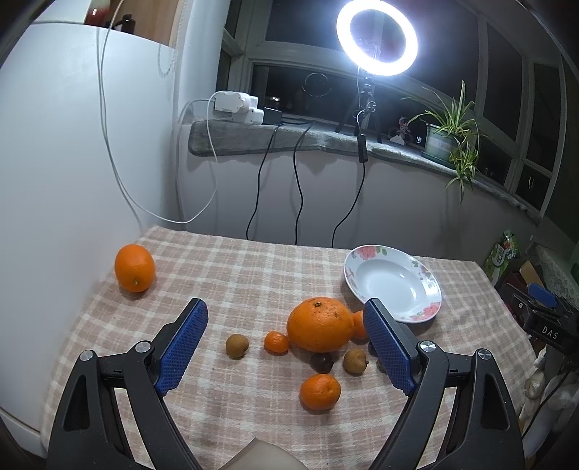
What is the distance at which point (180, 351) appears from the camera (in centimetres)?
7.6

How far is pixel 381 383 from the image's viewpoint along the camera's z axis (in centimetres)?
20.1

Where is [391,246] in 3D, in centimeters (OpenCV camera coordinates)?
(32.7, 1.8, 63.4)

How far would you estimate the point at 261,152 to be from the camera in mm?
482

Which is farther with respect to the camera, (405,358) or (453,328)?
(453,328)

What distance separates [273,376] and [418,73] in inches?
60.39

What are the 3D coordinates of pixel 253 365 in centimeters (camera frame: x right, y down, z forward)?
(-3.5, 13.6, 21.4)

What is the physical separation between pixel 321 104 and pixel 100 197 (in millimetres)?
1187

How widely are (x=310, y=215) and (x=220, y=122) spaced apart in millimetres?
330

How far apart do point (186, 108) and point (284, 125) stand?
0.259m

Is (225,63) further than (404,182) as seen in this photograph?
Yes

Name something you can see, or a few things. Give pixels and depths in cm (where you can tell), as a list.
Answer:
- ring light [376,36]
- large orange [320,324]: 20.7 cm
- dark fruit [321,362]: 21.1 cm
- empty flowered plate [394,282]: 34.7 cm

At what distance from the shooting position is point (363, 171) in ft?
1.681

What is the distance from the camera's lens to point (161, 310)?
25.1 cm

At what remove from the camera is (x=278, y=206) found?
0.570m

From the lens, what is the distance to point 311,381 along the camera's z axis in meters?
0.179

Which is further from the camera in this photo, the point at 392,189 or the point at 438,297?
the point at 392,189

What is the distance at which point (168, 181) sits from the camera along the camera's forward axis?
0.479 metres
